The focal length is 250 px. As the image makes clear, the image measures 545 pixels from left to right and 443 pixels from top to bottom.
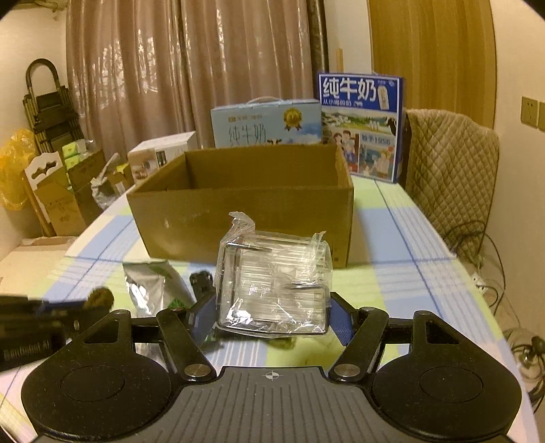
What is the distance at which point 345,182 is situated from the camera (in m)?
0.340

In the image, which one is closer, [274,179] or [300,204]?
[300,204]

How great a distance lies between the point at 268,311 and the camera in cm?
12.7

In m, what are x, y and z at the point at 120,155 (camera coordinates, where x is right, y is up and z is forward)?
(-1.100, 0.582, 1.560)

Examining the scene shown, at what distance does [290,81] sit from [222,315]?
4.935 feet

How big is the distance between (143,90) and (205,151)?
1.330 meters

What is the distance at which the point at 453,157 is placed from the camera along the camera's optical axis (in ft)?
2.043

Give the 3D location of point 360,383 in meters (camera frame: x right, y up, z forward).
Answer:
(0.022, -0.036, 0.053)

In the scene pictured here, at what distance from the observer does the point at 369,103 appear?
52.8 cm

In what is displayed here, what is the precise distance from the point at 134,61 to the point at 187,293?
1.704 metres

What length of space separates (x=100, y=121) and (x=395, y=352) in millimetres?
2073

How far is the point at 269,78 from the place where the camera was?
1287mm

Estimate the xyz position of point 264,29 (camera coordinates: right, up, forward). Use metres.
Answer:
(-0.044, 1.183, 1.108)

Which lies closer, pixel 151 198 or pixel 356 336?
pixel 356 336

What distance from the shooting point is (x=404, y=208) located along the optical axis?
500 millimetres

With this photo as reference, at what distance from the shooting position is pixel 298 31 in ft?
3.554

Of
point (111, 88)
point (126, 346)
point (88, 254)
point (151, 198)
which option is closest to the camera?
point (126, 346)

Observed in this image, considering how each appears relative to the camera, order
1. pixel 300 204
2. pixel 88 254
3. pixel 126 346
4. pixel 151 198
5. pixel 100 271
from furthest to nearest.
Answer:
pixel 88 254
pixel 100 271
pixel 151 198
pixel 300 204
pixel 126 346

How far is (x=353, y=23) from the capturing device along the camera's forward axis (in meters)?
0.608

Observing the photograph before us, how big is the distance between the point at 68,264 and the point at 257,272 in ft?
1.668

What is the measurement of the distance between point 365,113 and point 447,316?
1.631 feet

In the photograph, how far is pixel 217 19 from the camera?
1067 mm

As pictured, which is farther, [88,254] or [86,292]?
[88,254]
